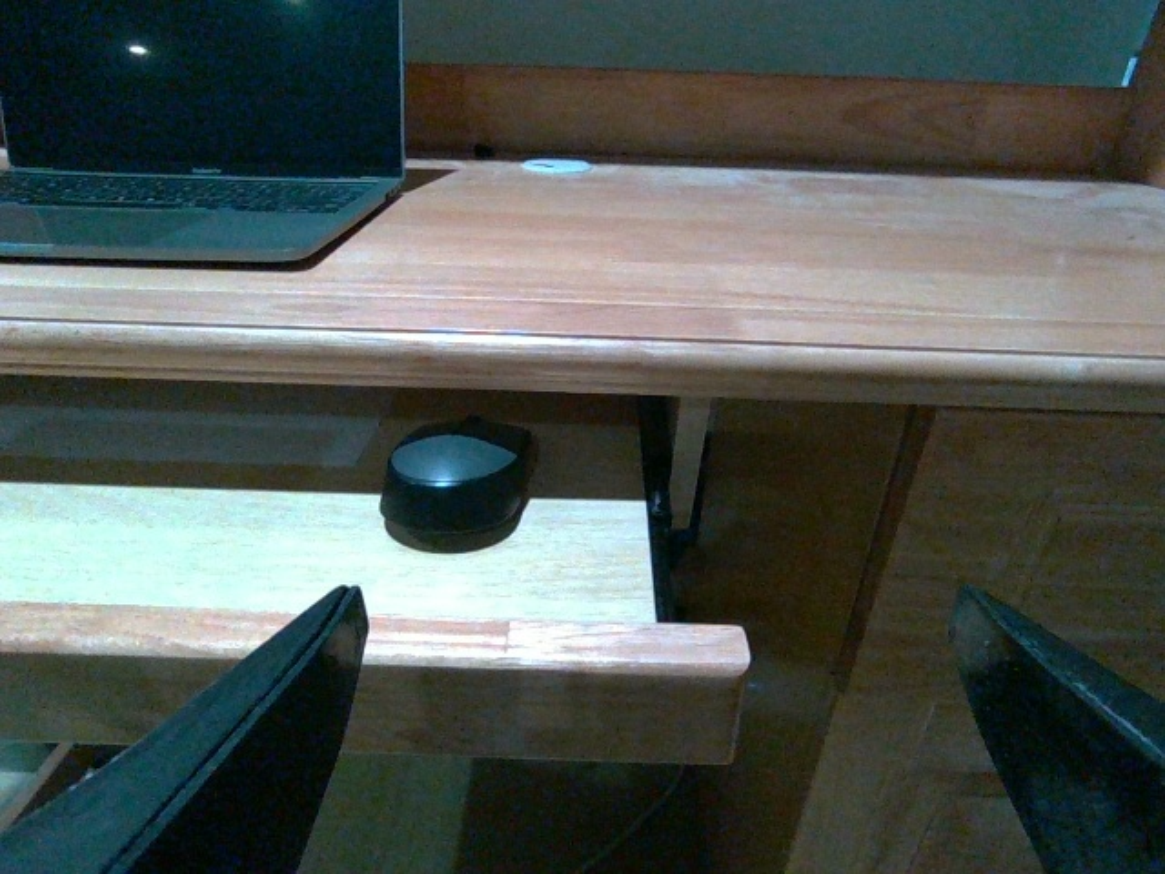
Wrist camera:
grip width for the mouse at pixel 455,492: 0.062 m
